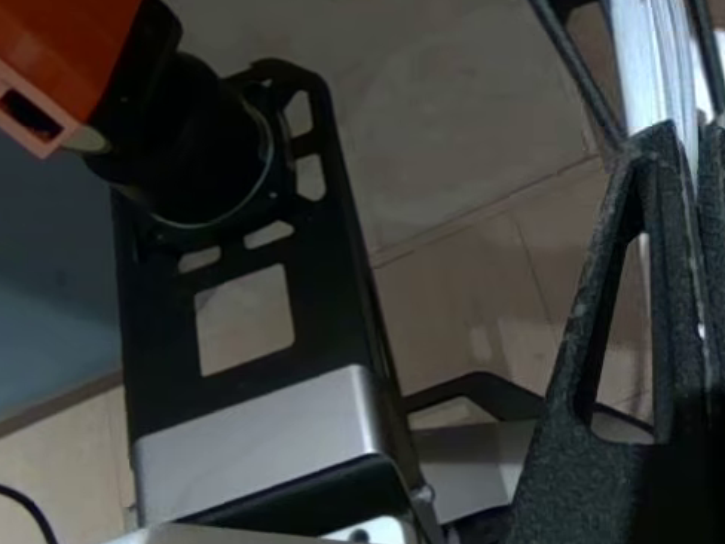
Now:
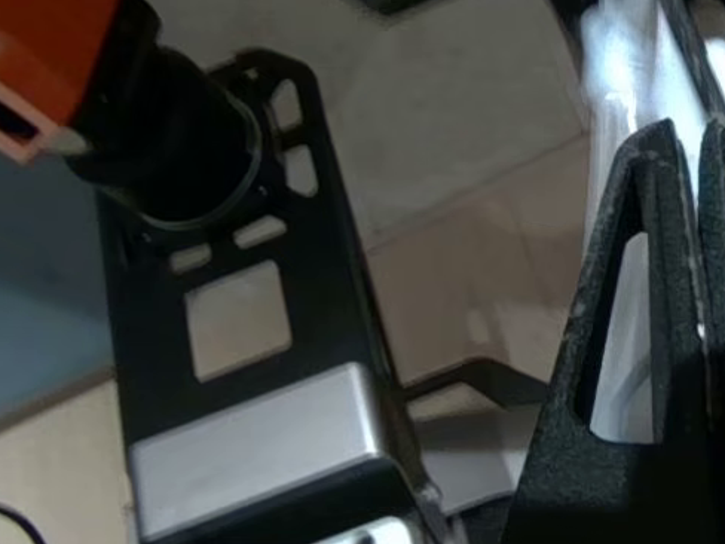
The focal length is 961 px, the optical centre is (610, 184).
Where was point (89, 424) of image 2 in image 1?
[94, 427]
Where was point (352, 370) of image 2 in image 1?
[354, 372]
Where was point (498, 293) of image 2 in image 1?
[501, 310]
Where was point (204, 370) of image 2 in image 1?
[209, 369]
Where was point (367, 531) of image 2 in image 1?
[363, 528]
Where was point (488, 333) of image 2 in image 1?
[489, 349]
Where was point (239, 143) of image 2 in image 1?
[253, 149]
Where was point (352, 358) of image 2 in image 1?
[354, 361]
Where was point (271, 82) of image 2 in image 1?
[285, 92]
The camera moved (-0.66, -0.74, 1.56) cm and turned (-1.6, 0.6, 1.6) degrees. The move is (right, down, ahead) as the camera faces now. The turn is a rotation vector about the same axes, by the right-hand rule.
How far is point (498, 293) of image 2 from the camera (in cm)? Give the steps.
Match in image 1: (501, 310)
Lens distortion: small
With the camera's turn undone = (501, 310) rotated by (1.6, -0.6, -1.6) degrees = (494, 286)
Disparity in y = 286 - 293 = -7 px, too small to triangulate
Depth by eye ~ 116.7 cm
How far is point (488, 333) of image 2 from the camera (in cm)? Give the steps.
Match in image 1: (489, 349)
Lens distortion: small
With the camera's turn undone = (489, 349) rotated by (1.6, -0.6, -1.6) degrees = (484, 325)
Disparity in y = 325 - 333 = -8 px, too small to triangulate
Depth by eye ~ 114.9 cm
